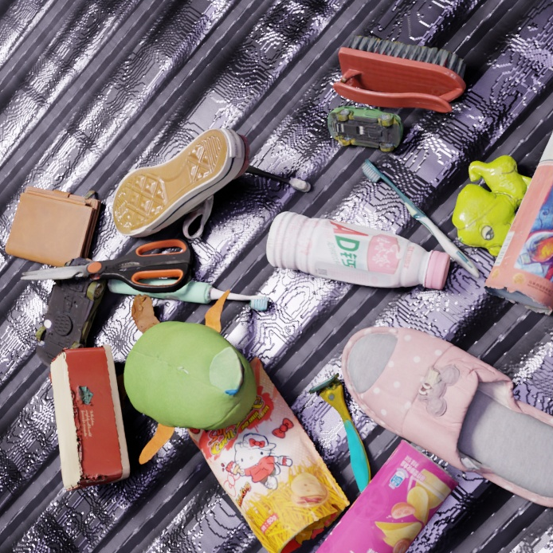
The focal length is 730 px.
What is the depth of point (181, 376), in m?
0.815
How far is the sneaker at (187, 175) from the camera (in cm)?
92.3
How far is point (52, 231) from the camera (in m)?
1.016
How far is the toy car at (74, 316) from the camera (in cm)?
98.5
